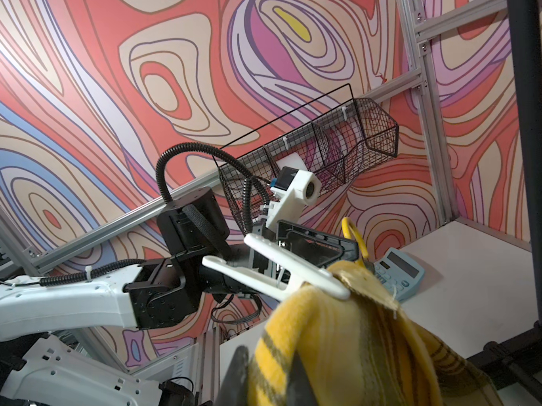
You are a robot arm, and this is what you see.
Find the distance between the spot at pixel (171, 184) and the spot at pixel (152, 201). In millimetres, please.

57

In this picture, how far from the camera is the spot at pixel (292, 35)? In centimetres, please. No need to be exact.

60

